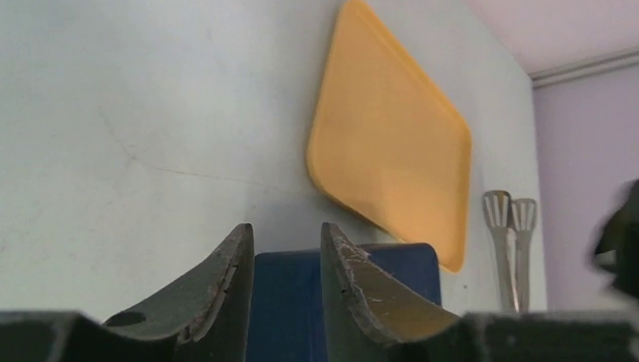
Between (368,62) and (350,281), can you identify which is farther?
(368,62)

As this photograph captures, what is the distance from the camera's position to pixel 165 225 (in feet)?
0.921

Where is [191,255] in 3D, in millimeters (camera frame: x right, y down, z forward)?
(-86, 50, 294)

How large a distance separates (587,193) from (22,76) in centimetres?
96.7

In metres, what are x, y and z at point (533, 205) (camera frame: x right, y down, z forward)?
(0.364, 0.042, 0.781)

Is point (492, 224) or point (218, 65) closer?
point (218, 65)

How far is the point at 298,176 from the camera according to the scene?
0.383m

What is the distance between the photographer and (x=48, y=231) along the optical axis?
0.228 metres

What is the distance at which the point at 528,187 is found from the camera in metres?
0.872

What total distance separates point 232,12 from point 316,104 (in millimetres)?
111

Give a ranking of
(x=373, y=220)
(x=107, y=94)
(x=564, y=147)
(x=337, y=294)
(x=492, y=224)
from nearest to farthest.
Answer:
(x=337, y=294)
(x=107, y=94)
(x=373, y=220)
(x=492, y=224)
(x=564, y=147)

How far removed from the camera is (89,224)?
0.244 m

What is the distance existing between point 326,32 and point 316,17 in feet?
0.061

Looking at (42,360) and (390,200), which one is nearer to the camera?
(42,360)

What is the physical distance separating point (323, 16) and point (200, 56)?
0.548 ft

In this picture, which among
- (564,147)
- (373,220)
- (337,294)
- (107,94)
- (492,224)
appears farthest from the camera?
(564,147)

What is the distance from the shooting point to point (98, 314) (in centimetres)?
24.3

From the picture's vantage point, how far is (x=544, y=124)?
0.983m

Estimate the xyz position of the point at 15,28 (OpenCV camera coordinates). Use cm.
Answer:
(-16.3, -8.2, 22.6)

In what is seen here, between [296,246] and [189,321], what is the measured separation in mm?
303

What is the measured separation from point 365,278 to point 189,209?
223 mm

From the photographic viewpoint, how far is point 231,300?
0.089 m

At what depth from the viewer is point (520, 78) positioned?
92.3cm
